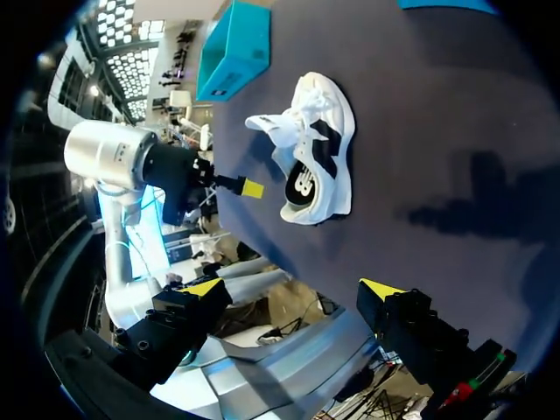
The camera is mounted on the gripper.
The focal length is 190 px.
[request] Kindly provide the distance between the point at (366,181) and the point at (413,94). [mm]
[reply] 173
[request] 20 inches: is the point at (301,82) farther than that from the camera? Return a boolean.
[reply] false
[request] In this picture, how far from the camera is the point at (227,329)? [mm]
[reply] 2546
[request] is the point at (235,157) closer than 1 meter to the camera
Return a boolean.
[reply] true
